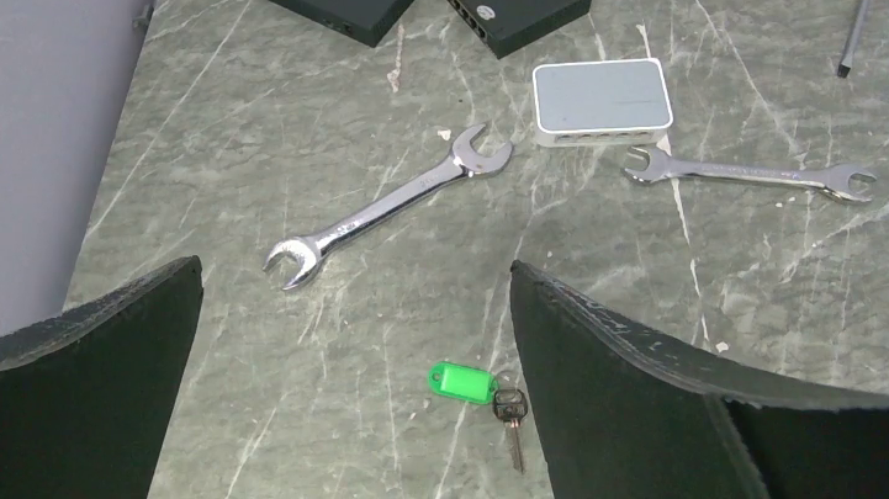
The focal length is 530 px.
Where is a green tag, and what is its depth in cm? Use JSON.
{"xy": [462, 382], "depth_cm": 37.0}
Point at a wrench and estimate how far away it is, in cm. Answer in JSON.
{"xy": [829, 179], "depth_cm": 39.2}
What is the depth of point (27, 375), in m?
0.075
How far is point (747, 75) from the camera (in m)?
0.444
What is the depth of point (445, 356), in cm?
38.6
